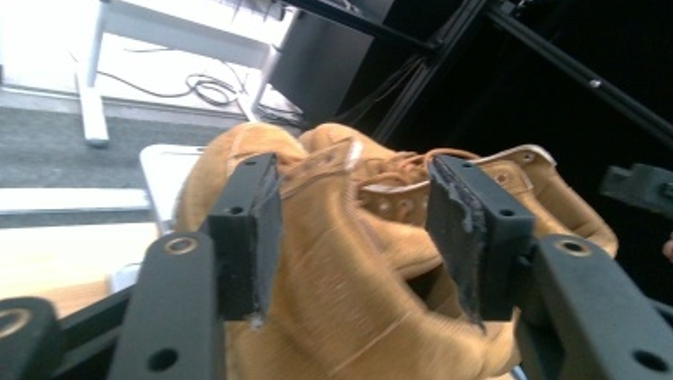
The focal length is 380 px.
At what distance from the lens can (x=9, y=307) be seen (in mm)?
58

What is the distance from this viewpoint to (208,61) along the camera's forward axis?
7.226ft

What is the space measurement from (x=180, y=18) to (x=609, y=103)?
1.53 metres

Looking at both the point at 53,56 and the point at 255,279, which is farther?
the point at 53,56

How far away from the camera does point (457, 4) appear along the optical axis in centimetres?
145.2

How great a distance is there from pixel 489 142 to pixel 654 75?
1.681 feet

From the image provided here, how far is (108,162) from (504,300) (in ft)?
4.85

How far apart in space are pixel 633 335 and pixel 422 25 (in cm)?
161.9

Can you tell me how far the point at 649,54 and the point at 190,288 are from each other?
54.48 inches

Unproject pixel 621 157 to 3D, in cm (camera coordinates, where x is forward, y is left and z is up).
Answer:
(113.0, -84.8, 9.6)

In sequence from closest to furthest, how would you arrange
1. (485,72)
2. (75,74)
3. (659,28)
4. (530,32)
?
(659,28)
(530,32)
(485,72)
(75,74)

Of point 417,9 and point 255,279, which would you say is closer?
point 255,279

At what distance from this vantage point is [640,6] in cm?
106.0

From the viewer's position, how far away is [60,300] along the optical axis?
13.77 inches

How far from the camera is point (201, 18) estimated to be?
1643 mm

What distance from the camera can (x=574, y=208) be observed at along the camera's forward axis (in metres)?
0.31

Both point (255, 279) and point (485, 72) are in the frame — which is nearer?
point (255, 279)

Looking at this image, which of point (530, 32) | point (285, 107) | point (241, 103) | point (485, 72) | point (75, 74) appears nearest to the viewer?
point (530, 32)

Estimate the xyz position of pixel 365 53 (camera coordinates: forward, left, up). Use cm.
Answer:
(161.2, -12.2, 58.3)

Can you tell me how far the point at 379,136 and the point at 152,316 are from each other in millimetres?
1673

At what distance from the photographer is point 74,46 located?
1.60 m

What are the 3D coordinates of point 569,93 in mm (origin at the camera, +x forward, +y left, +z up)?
(1213, -743, 309)

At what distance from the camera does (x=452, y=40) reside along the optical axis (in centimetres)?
140.8
